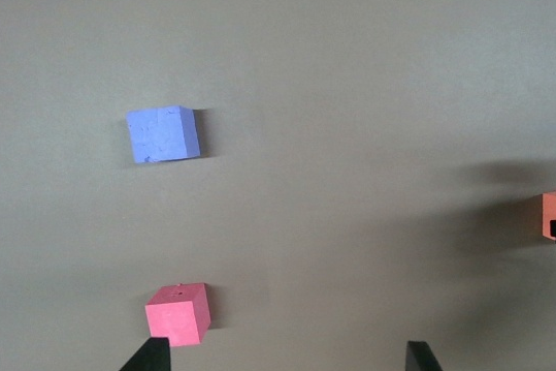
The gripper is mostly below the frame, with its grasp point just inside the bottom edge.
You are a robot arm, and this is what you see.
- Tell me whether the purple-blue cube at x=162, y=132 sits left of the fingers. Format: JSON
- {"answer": true}
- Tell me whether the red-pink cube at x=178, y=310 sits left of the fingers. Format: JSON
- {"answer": true}
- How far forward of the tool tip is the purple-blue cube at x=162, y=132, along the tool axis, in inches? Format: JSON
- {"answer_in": 11.8}
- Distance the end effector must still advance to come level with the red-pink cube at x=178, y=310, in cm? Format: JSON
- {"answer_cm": 32.2}
